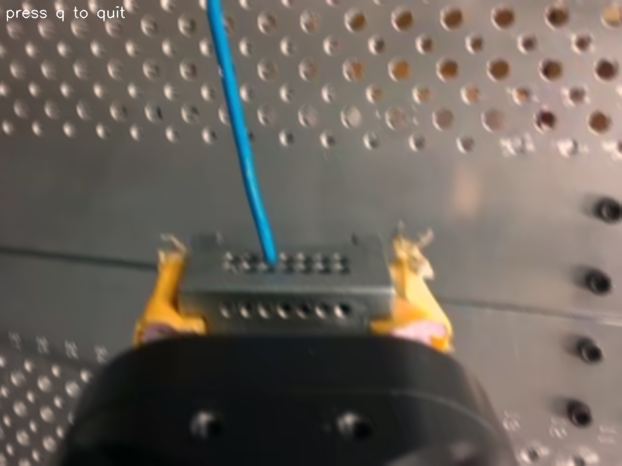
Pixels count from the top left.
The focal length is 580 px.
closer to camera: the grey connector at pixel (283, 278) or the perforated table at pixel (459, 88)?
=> the grey connector
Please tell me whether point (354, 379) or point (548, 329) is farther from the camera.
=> point (548, 329)
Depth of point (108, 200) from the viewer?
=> 31 cm
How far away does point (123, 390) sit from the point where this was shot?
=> 8 cm
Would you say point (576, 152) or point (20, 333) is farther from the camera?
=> point (20, 333)
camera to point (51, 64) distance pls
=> 31 cm
